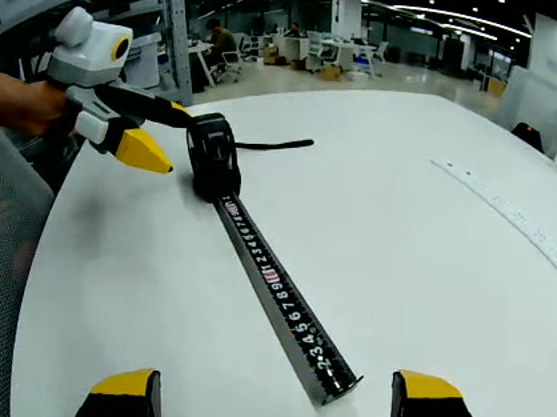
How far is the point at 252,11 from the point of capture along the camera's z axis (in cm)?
506.4

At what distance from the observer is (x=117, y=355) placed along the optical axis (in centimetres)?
15.8

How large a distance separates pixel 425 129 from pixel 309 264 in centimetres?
46.7

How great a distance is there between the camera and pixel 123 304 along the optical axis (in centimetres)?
19.4

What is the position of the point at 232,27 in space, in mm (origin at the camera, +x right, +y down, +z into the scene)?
(-970, -3950, 5143)

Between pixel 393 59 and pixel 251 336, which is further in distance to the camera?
pixel 393 59

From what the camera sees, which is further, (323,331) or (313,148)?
(313,148)

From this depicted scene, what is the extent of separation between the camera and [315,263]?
0.765 ft

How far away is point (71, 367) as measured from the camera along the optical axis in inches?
5.61

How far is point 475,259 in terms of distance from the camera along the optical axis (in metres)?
0.236

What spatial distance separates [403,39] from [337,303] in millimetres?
6825

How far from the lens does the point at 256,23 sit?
5.192m

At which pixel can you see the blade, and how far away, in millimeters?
(280, 283), 204 millimeters

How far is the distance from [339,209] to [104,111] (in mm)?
242

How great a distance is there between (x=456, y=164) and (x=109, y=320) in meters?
0.516

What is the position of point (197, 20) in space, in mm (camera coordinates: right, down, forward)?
(-1677, -4049, 4869)

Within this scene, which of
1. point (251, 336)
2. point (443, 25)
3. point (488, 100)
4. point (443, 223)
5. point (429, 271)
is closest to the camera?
point (251, 336)

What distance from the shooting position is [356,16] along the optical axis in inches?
194.74
